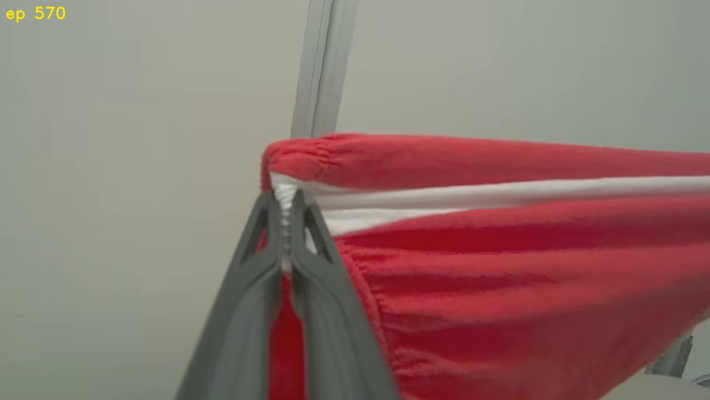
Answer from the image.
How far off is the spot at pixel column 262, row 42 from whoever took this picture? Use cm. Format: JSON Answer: {"value_cm": 44.5}
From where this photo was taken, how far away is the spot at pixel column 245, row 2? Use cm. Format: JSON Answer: {"value_cm": 42.2}
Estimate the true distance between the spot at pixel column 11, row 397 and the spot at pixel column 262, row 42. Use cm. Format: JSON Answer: {"value_cm": 54.2}
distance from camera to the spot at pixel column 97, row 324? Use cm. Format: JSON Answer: {"value_cm": 45.5}
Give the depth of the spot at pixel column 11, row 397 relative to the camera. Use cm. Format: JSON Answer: {"value_cm": 43.3}
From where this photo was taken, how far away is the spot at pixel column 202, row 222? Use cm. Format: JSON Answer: {"value_cm": 47.7}
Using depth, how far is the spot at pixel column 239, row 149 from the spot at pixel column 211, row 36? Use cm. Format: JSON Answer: {"value_cm": 13.6}
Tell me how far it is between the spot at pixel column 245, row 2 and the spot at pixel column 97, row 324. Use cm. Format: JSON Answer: {"value_cm": 43.4}
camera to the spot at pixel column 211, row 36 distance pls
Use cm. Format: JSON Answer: {"value_cm": 41.7}
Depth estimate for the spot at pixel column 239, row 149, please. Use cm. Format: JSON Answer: {"value_cm": 47.2}
